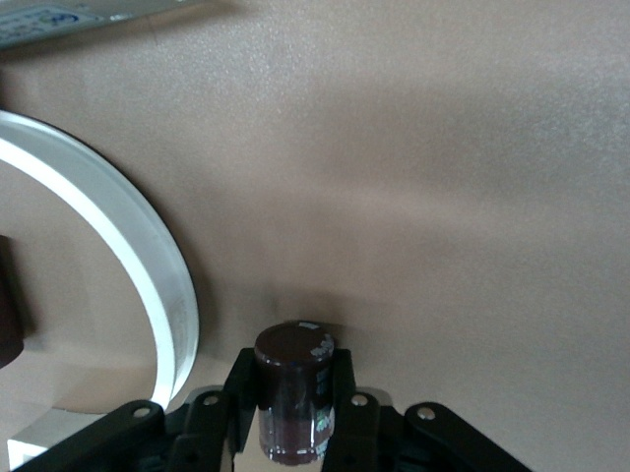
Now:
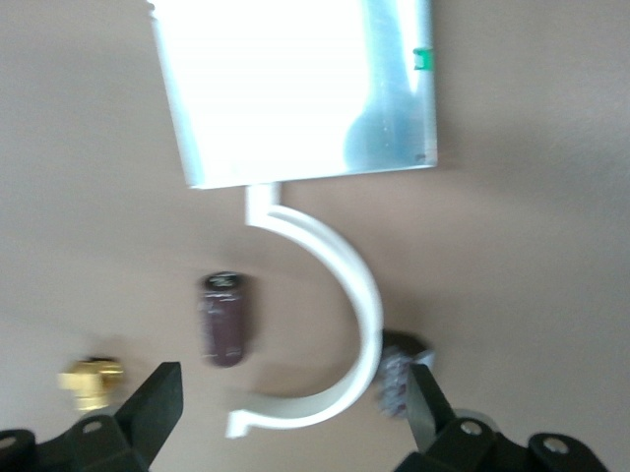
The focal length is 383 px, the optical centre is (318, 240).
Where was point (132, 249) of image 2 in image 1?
out of view
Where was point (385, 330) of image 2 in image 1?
[207, 305]
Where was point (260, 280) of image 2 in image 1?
[13, 241]
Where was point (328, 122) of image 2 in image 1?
out of view
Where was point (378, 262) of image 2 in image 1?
[170, 195]
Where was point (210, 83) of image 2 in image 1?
out of view
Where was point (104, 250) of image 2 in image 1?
out of view
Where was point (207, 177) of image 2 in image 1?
out of view
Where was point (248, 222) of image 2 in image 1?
out of view
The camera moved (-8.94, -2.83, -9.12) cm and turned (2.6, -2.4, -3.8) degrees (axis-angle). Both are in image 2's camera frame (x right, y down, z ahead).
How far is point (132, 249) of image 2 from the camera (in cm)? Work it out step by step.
In image 1: out of view, so can't triangulate
Depth by eye ~ 28.3 cm
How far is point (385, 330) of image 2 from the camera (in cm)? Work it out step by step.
In image 1: (207, 305)
Lens distortion: small
Without the rotation = (207, 305) rotated by (-2.6, 2.4, 3.8) degrees = (219, 315)
Shift in x = 219 - 385 = -166 px
Pixels from centre = 219 - 318 = -99 px
Depth = (focal length * move right - pixels from centre * move ahead) / shift = (383 * (-8.94) - (-99) * (-9.12)) / (-166) = (-3424.02 - 902.88) / (-166) = -4326.9 / (-166) = 26.1 cm
